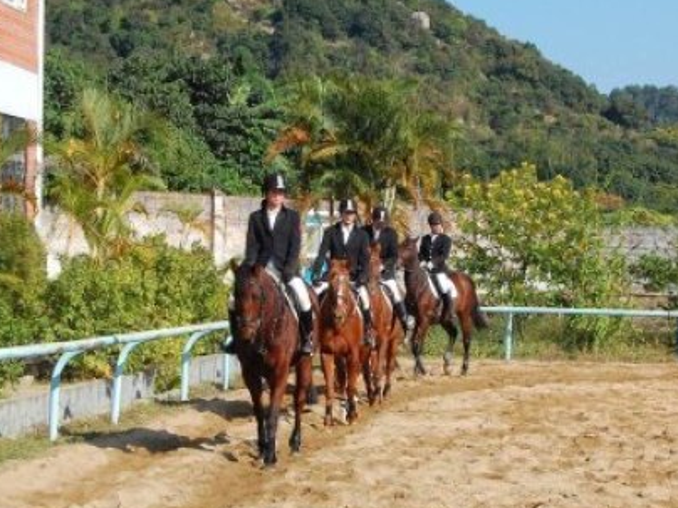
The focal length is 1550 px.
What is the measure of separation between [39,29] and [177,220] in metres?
8.63

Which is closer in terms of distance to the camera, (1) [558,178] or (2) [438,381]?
(2) [438,381]

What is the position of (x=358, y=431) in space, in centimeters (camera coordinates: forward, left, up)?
(1745, -22, -200)

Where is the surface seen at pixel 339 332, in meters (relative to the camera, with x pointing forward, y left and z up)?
(17.89, -0.01, -0.91)

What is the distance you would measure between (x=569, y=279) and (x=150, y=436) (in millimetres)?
17334

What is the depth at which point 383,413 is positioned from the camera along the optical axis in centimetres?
1948

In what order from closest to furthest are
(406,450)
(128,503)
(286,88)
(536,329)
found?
(128,503) < (406,450) < (536,329) < (286,88)

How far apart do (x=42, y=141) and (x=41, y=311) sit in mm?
8095

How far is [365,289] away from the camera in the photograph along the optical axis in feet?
62.8

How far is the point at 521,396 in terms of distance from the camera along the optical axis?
71.5 feet

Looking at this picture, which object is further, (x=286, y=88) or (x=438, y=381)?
(x=286, y=88)

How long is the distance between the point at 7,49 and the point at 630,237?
14.8 m

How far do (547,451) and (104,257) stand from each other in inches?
422

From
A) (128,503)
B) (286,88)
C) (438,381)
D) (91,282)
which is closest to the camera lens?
(128,503)

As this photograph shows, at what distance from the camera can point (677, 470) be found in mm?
14370

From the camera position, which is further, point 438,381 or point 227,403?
point 438,381

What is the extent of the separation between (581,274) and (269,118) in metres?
32.6

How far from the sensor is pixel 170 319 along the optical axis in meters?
21.7

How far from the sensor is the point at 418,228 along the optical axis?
125 feet

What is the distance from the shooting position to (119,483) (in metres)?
13.3

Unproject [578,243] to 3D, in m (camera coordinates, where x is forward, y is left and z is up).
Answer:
(32.29, -5.02, 0.21)

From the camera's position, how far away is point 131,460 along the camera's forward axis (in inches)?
581

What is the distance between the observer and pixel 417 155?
34543 millimetres
